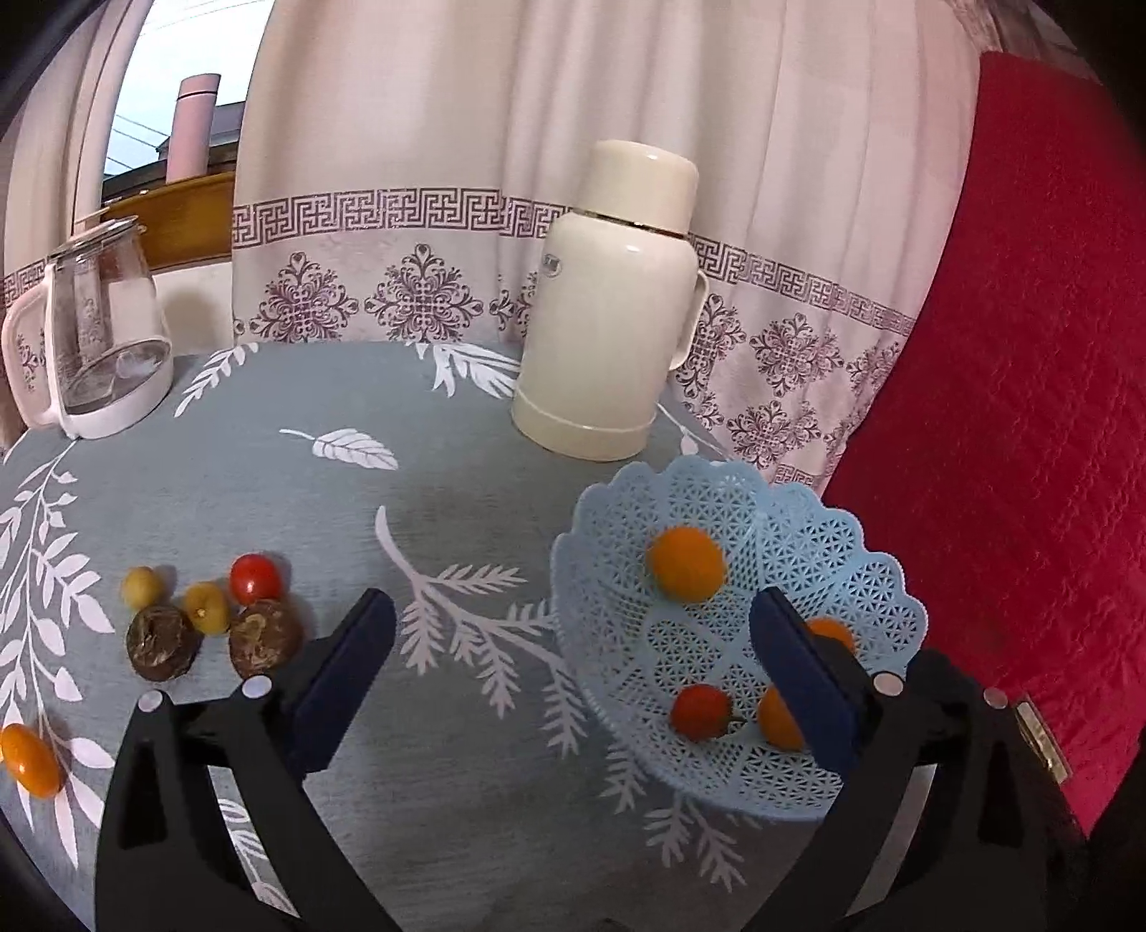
The distance separating the blue basket at (630,645) and the stray orange fruit at (686,561) is roughly 5 cm.
The stray orange fruit at (686,561) is roughly 4 cm across.
Along the camera's viewing axis, the stray orange fruit at (686,561) is 23 cm out.
